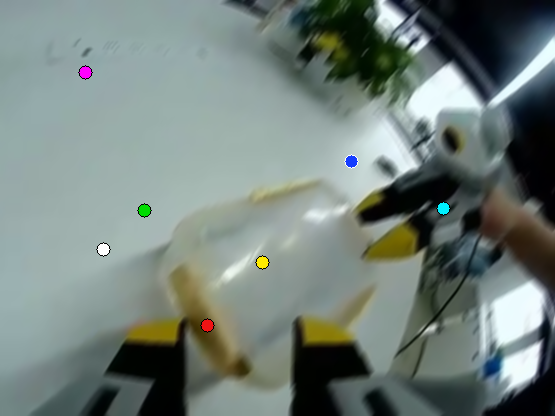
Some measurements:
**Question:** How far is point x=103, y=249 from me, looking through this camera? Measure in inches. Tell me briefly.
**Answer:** Point x=103, y=249 is at a depth of 5.5 in.

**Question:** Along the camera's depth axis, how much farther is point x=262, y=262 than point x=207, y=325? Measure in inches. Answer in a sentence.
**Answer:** In this image, point x=262, y=262 is behind point x=207, y=325 by roughly 1.2 in.

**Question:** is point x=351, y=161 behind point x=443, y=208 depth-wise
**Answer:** yes

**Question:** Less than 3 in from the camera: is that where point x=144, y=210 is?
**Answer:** no

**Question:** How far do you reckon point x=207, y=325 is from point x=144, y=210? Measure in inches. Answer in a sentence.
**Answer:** Taking depth into account, point x=207, y=325 and point x=144, y=210 are 4.7 in apart.

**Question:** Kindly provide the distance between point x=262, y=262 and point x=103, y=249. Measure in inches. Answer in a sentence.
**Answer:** Point x=103, y=249 lies at a distance from point x=262, y=262 of about 4.5 in.

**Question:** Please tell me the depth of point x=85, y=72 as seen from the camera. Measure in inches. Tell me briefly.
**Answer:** The distance from the camera to point x=85, y=72 is 7.3 in.

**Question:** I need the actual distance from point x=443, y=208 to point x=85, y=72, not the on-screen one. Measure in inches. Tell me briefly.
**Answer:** Straight-line distance, point x=443, y=208 to point x=85, y=72: 15.9 in.

